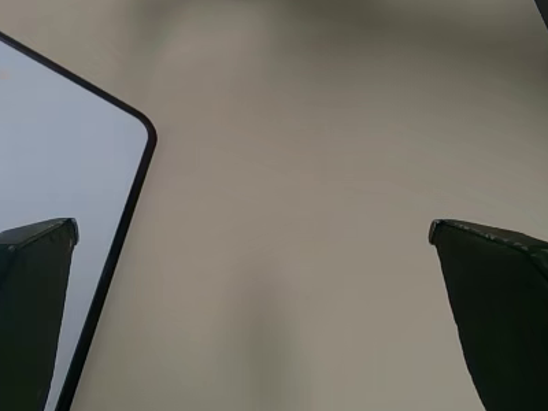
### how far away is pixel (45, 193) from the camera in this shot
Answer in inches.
8.2 in

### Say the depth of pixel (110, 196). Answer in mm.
228 mm

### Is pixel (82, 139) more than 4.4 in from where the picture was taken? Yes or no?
yes

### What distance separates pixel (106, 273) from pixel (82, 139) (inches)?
2.5 in

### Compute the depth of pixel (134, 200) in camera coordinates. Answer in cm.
23.6 cm

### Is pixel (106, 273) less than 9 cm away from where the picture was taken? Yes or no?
no

